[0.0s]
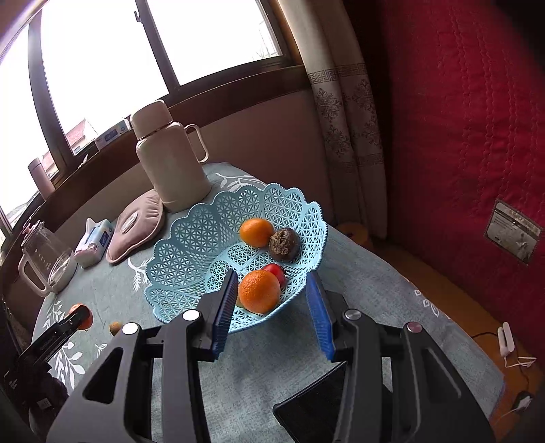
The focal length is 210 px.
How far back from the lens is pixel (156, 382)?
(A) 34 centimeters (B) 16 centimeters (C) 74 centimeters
B
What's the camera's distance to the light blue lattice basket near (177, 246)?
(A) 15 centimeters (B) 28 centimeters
B
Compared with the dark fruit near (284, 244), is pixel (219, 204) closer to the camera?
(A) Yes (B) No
B
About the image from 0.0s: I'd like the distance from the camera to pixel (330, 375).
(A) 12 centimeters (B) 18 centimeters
A
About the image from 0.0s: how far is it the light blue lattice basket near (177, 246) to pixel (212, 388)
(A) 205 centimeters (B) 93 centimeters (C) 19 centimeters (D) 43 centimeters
C
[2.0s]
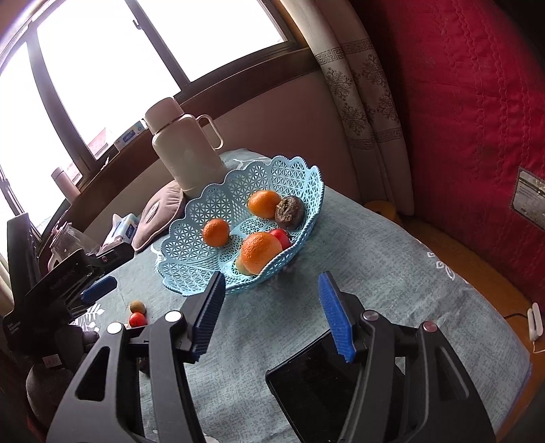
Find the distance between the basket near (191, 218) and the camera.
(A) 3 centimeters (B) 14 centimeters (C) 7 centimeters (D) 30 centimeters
D
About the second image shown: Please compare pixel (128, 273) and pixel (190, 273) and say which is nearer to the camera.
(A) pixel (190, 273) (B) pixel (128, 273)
A
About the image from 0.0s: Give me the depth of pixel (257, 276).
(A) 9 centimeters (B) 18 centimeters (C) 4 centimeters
B
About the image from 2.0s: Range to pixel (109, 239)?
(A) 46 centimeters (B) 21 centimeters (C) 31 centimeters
A
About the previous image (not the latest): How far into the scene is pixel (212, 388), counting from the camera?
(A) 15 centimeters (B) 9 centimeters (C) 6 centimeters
A
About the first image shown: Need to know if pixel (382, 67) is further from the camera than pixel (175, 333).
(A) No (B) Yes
B
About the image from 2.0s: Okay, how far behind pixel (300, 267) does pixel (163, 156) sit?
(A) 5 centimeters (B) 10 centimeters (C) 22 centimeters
C
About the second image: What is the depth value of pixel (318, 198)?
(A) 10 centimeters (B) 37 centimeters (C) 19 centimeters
C
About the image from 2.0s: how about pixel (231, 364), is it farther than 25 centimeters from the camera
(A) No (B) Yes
A
